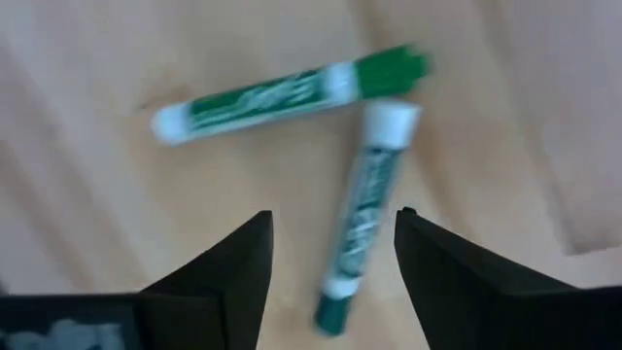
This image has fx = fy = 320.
Give me the depth of the spot at (440, 313).
a: 15.7 cm b: 7.9 cm c: 4.0 cm
b
The spot at (554, 46) closer than 5.7 cm to the lens?
a: No b: Yes
a
Say how far the spot at (210, 221) is from the spot at (554, 46).
a: 28.0 cm b: 44.9 cm c: 71.8 cm d: 17.5 cm
d
Which sits further from the lens, the spot at (578, 146) or the spot at (199, 28)?
a: the spot at (578, 146) b: the spot at (199, 28)
b
From where the camera stands, is the spot at (210, 221) or the spot at (20, 243) closer?
a: the spot at (210, 221) b: the spot at (20, 243)
a
How far off is the spot at (419, 83) from whoever took this picture?
a: 21.4 cm b: 57.1 cm c: 13.1 cm d: 35.0 cm
c
